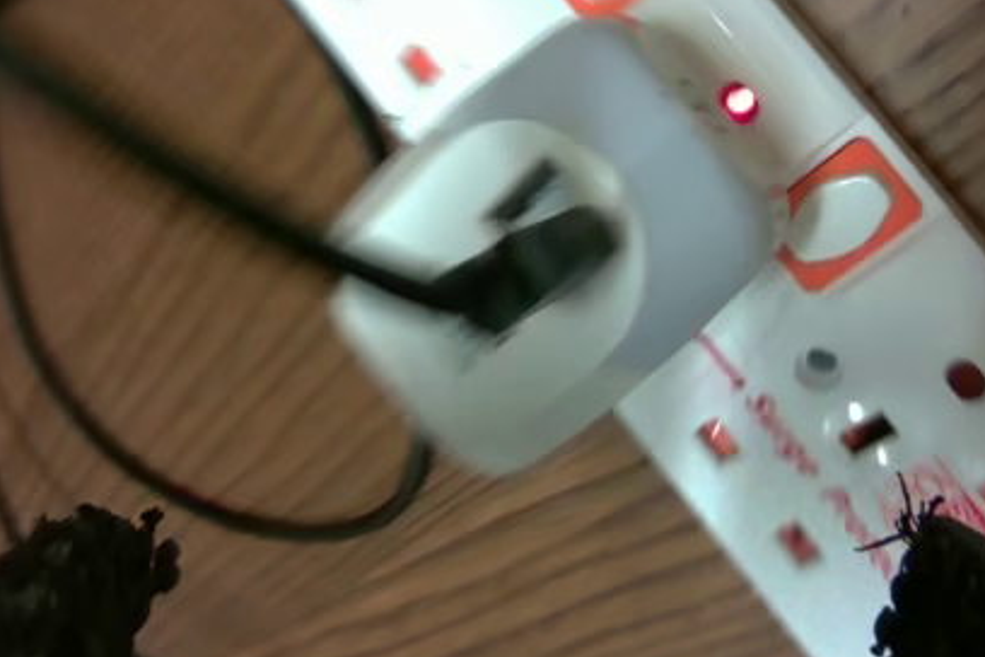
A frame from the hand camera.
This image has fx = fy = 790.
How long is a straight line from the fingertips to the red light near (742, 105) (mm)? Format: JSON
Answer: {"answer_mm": 73}
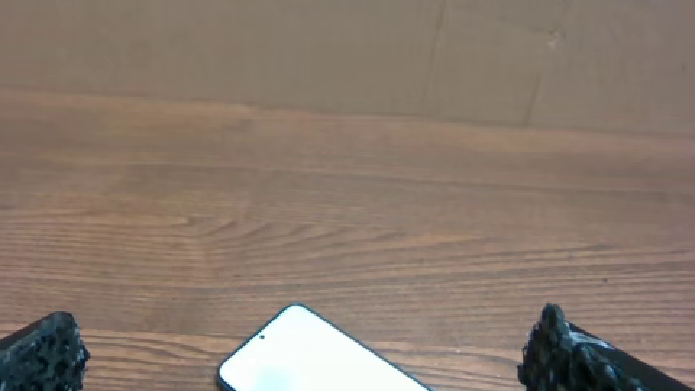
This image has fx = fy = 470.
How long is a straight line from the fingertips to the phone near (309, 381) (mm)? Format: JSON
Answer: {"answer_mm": 190}
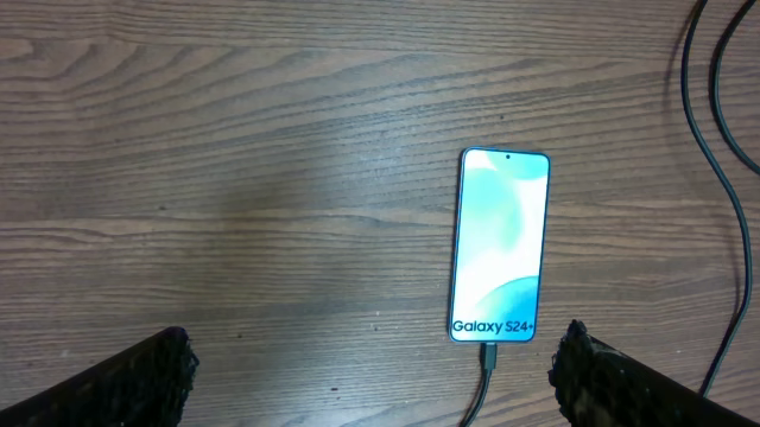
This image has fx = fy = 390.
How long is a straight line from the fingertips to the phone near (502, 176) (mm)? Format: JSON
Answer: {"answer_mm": 243}
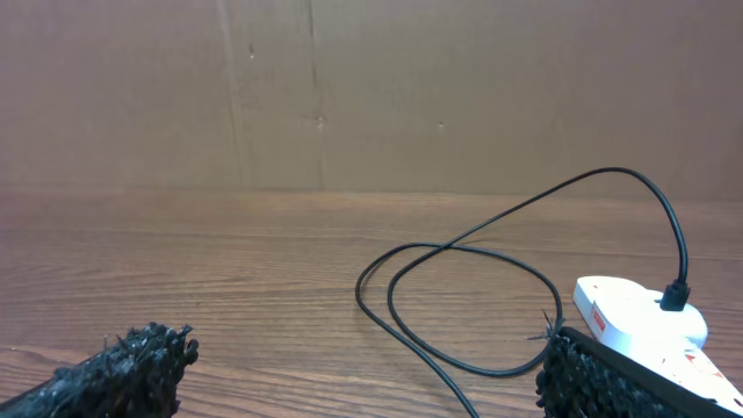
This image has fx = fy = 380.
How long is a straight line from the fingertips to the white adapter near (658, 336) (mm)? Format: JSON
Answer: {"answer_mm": 275}
